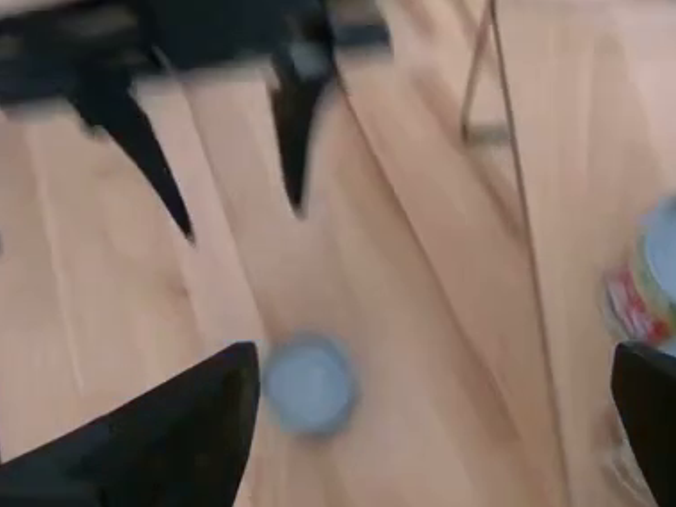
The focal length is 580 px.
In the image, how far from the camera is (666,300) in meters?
0.222

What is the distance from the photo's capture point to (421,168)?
49.7 cm

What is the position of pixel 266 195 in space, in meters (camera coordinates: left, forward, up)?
(0.058, 0.494, 0.048)

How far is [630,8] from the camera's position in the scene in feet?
1.212

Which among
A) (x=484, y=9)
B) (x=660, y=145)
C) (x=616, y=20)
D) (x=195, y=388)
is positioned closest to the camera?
(x=195, y=388)

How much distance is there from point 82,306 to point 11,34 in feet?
0.830

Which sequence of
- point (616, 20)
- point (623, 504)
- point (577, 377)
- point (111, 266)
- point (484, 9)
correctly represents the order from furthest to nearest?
point (484, 9) → point (111, 266) → point (616, 20) → point (577, 377) → point (623, 504)

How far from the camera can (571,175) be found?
0.315 metres

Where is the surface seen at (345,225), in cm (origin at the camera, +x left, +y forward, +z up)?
(-0.7, 47.5, 2.2)

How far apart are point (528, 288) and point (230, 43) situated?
0.968 ft

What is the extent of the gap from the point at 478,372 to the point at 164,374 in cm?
22.7

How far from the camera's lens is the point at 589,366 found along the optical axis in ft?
0.871

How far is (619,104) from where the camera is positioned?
1.102 ft

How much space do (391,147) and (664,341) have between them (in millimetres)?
319

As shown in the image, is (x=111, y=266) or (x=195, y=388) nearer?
(x=195, y=388)

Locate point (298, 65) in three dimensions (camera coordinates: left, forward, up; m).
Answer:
(0.019, 0.288, 0.092)

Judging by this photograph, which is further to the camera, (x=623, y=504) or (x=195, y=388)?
(x=623, y=504)

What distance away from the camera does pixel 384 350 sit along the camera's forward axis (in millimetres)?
425

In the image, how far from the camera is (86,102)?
260 millimetres

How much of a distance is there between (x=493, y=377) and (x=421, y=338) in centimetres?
5.9

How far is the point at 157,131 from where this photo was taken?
0.532 metres

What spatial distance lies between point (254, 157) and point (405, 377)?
23.2 centimetres

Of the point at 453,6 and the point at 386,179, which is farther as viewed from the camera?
the point at 453,6
